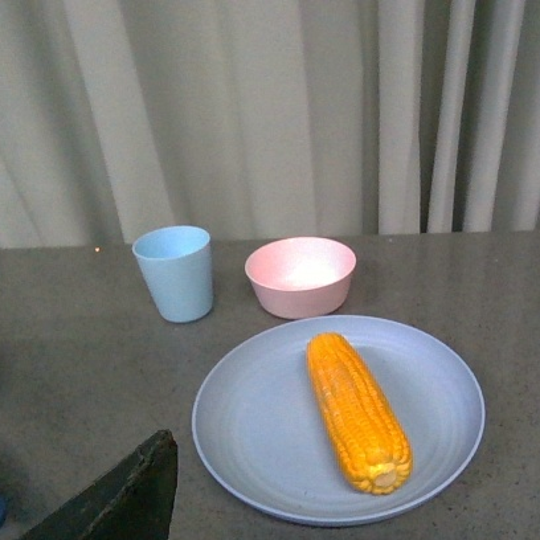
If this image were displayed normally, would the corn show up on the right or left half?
right
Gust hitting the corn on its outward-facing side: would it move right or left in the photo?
left
